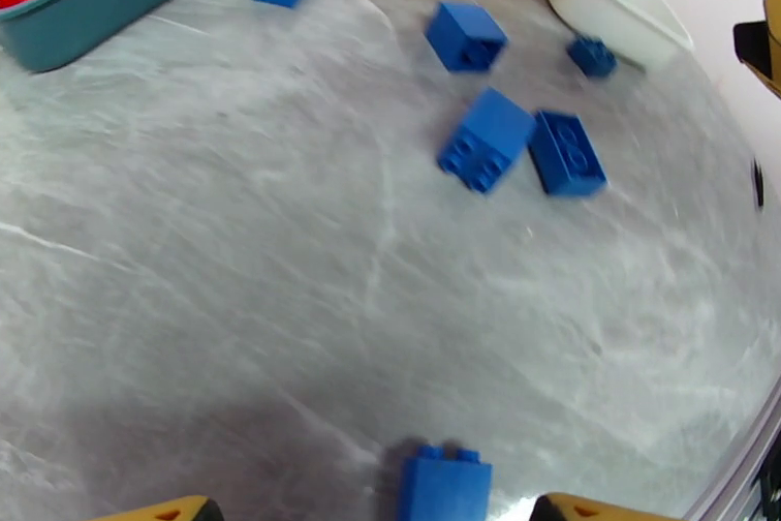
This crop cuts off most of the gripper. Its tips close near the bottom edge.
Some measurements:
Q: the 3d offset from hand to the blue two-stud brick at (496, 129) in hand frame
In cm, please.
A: 5 to the right / 7 up / 14 forward
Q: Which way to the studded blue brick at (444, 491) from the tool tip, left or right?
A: right
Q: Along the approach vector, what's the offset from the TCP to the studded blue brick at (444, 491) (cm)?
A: 4
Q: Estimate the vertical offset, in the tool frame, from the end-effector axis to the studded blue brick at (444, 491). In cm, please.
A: 4 down
